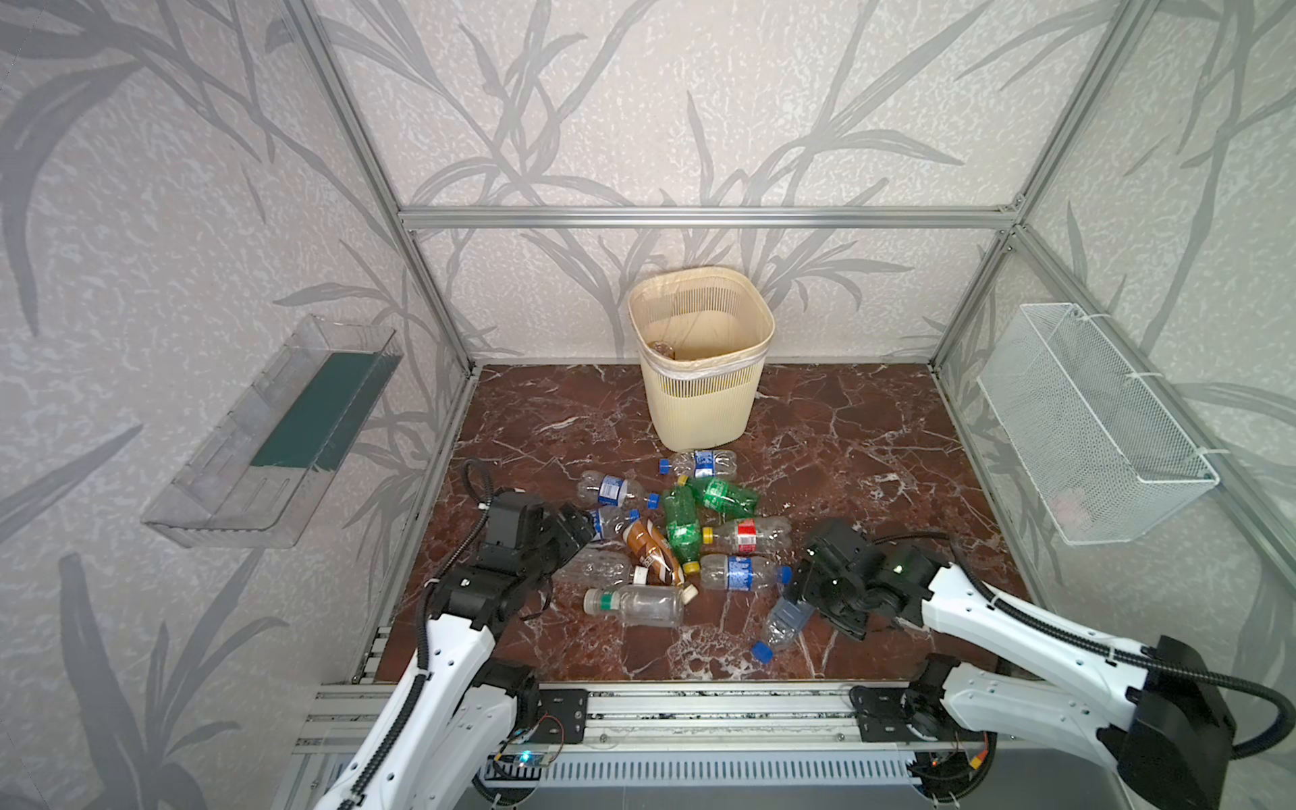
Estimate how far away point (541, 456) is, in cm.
106.9
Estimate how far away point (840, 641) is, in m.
0.826
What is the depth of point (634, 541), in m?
0.886
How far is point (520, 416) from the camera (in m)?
1.141
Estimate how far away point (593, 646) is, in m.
0.820
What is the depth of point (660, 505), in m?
0.957
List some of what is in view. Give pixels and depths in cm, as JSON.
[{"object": "brown Nescafe coffee bottle", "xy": [646, 535], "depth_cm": 88.3}, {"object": "small bottle blue cap", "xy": [694, 464], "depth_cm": 101.0}, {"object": "cream ribbed waste bin", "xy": [704, 336], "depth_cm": 110.5}]
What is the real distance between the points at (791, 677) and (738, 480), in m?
0.365
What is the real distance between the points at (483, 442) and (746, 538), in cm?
60.9
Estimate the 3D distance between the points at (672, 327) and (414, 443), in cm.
60.5
